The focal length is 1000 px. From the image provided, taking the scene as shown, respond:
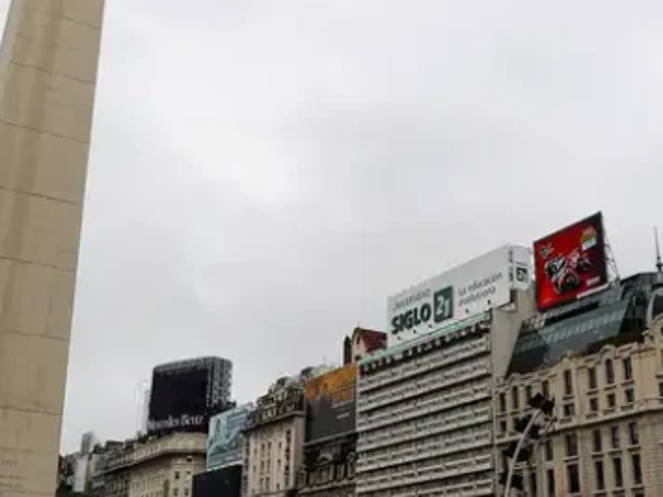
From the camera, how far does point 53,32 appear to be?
3302 cm

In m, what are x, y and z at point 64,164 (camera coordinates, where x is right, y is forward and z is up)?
(-8.64, 32.25, 2.72)

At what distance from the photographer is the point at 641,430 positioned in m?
75.4

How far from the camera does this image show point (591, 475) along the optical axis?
7828 centimetres

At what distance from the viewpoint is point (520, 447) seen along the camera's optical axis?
23.5 m

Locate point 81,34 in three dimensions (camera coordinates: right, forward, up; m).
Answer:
(-8.43, 33.45, 7.21)

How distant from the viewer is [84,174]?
32660 mm

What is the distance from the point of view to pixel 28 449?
1180 inches

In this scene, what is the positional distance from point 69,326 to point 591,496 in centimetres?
5678

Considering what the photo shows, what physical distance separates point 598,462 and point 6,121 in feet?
196

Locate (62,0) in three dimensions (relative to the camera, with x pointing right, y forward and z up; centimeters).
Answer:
(-904, 3336, 832)

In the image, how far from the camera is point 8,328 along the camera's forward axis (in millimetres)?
30392

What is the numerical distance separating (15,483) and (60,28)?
48.1 feet

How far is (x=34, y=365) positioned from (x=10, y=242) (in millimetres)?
3867

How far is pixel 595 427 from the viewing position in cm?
7942

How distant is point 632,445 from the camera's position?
7598cm
